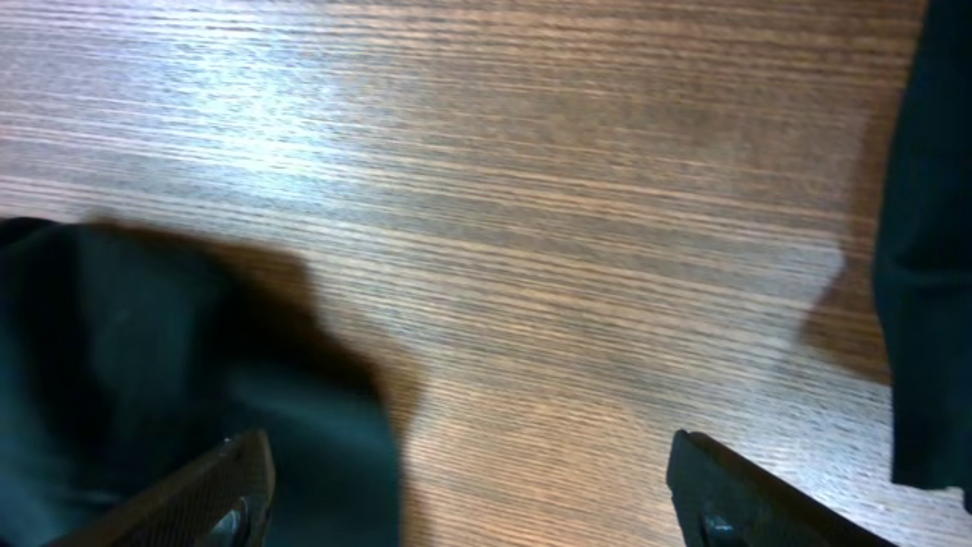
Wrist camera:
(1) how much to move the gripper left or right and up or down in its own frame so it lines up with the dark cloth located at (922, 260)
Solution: 10.9 centimetres right / 2.4 centimetres up
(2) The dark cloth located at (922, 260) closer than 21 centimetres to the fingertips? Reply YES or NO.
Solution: YES
